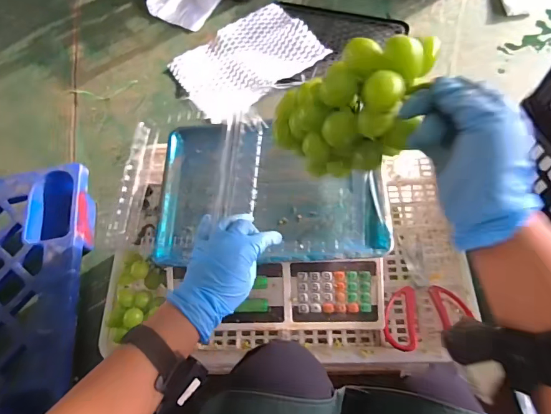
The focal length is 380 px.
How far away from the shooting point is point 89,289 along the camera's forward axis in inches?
39.60

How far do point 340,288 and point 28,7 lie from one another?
5.458ft

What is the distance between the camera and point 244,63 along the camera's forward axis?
49.48 inches

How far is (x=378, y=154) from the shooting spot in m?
0.347

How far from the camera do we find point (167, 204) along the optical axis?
573 millimetres

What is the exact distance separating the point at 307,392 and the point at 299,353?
4.4cm

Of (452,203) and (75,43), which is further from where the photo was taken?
(75,43)

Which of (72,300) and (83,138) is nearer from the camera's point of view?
(72,300)

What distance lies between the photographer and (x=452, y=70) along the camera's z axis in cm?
123.3

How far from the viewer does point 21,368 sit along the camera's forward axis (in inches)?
31.31

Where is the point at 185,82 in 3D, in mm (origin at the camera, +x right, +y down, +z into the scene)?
(-298, -411, 1254)

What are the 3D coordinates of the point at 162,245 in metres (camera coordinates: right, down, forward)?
(-0.163, 0.055, 0.548)

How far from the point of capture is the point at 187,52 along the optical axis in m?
1.305

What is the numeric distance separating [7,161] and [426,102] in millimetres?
1310

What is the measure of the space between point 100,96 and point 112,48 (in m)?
0.212

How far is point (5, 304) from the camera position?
860mm

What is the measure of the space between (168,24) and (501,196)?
143.0 centimetres

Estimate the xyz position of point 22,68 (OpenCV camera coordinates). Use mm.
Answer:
(-880, -483, 1320)

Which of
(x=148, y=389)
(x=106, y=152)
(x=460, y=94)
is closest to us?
(x=460, y=94)

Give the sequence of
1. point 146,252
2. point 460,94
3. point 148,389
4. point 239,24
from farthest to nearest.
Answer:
point 239,24
point 146,252
point 148,389
point 460,94

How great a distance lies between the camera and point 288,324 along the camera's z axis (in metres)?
0.564

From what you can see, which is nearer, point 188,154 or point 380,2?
point 188,154

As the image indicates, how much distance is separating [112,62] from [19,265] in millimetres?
782
